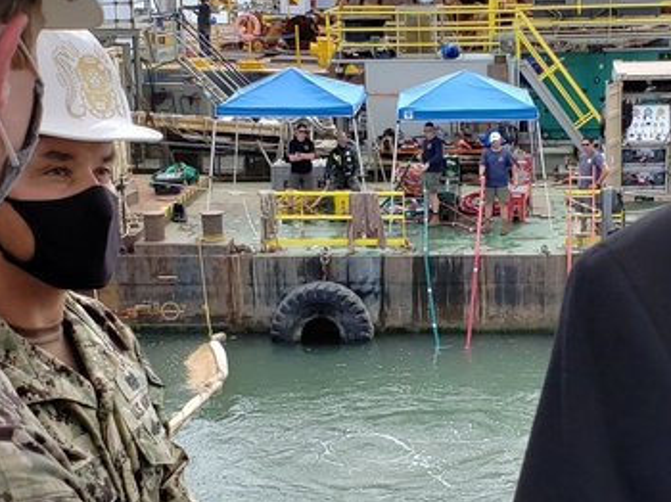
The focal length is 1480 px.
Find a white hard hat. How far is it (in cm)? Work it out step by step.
Position in the image: (85, 91)
Endpoints: (43, 31), (117, 138)
Apparent size = √((117 - 43)² + (138 - 31)²) = 130 px
Actual size ≈ 16.9 cm
Distance from the camera = focal length · actual size / apparent size = 1480 · 16.9 / 130 = 192.4 cm
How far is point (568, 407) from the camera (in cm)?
88.2
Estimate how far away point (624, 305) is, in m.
0.873
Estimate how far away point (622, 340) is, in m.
0.872
